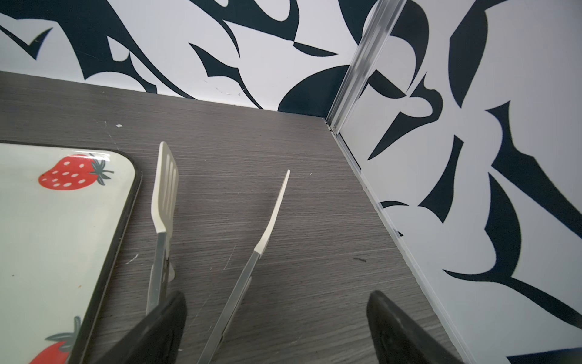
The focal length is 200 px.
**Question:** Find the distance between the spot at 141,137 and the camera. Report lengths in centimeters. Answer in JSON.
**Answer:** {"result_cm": 30.7}

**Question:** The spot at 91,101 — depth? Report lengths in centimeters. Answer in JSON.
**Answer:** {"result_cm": 33.2}

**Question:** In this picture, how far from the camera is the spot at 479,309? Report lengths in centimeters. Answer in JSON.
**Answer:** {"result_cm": 25.4}

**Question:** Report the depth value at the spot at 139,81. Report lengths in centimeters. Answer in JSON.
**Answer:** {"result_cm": 40.1}

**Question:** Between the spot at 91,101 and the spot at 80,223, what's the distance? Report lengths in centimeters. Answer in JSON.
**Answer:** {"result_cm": 23.4}

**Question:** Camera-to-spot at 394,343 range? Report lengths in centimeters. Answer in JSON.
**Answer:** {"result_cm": 7.5}

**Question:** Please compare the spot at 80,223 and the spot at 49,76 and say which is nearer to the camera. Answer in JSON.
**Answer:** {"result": "spot at 80,223"}

